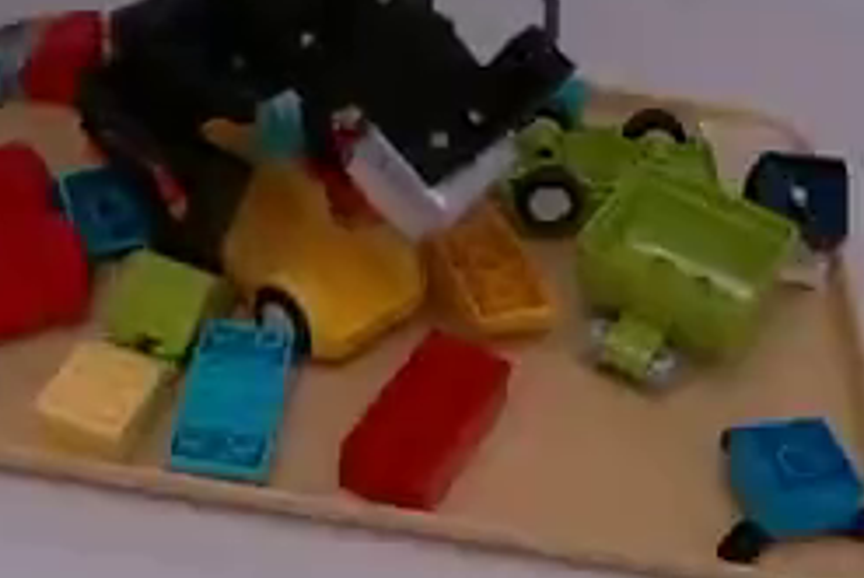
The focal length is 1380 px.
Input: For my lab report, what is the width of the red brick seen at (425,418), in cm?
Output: 3.5 centimetres.
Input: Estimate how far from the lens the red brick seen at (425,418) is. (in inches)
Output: 17.6 inches.
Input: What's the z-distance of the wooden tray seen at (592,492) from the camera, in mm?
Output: 457 millimetres.
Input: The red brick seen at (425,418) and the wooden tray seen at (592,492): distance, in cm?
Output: 6.3 centimetres.
